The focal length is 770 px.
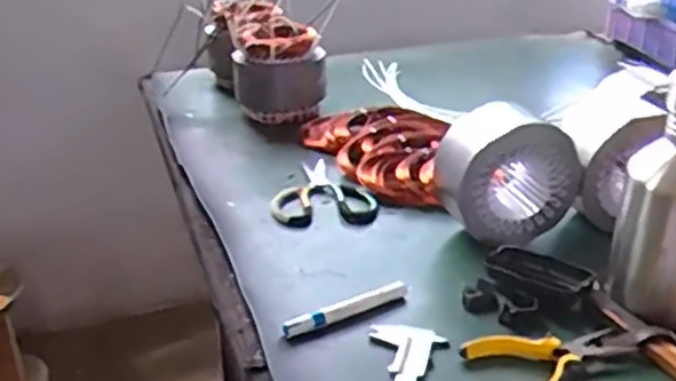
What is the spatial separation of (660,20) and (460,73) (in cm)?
40.8

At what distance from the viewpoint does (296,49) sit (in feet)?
3.960

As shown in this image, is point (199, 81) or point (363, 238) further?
point (199, 81)

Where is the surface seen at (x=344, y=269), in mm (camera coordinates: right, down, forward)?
(7, 86, 835)

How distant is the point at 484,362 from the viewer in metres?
0.694

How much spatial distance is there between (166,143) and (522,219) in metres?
0.536

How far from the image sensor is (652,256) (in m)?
0.741

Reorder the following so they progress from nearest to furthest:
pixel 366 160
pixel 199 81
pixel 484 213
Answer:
pixel 484 213, pixel 366 160, pixel 199 81

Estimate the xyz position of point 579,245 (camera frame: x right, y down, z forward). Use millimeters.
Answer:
(311, 71, 998)

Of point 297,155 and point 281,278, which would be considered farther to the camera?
point 297,155

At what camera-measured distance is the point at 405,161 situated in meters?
1.035

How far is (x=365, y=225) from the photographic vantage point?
3.108 feet

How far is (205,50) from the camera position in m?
1.302

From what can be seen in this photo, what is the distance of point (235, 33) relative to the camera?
1223 mm

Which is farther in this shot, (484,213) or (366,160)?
(366,160)

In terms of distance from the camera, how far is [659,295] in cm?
74.0

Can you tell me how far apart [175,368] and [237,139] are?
0.835 meters

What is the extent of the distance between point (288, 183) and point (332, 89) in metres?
0.630

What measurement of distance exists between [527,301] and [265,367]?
26.8 cm

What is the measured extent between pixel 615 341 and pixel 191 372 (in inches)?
51.03

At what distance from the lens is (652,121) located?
0.861 metres

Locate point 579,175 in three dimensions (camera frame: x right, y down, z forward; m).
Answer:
(0.275, -0.017, 0.884)

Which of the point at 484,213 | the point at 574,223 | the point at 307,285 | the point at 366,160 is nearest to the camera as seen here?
the point at 307,285
